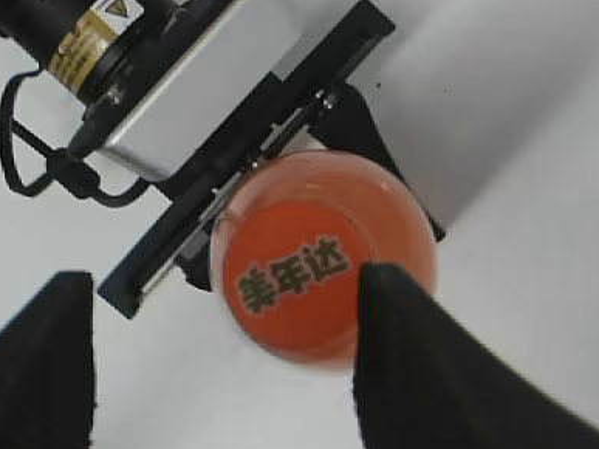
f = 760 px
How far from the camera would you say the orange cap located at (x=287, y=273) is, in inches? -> Around 6.8 inches.
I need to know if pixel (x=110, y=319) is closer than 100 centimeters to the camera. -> Yes.
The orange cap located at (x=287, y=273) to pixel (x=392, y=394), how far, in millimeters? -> Around 73 millimeters.
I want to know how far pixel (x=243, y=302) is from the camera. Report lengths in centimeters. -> Around 17.5 centimeters.
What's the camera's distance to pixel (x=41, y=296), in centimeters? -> Around 10.4 centimeters.
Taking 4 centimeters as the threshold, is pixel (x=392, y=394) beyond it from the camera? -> Yes.
